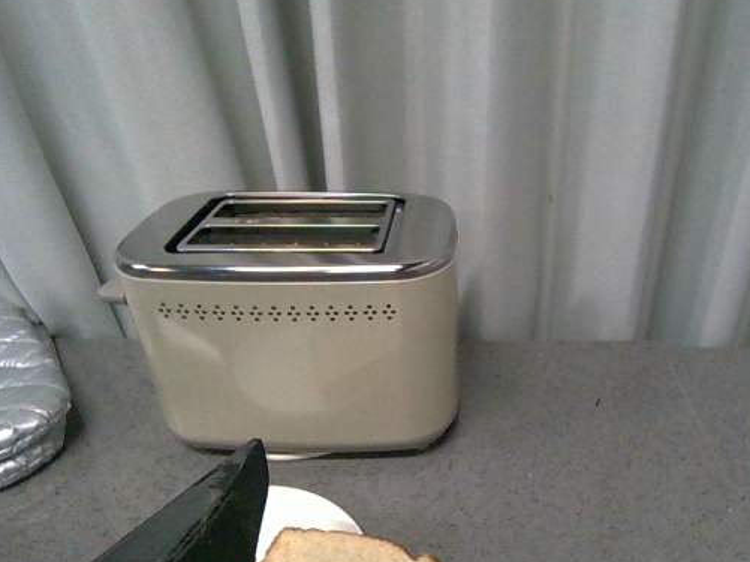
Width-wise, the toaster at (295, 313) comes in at 0.237 m.
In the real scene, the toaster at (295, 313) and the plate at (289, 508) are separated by 0.146 m, point to point.
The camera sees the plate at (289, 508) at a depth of 0.440 m.
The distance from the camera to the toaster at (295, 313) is 0.419 m.
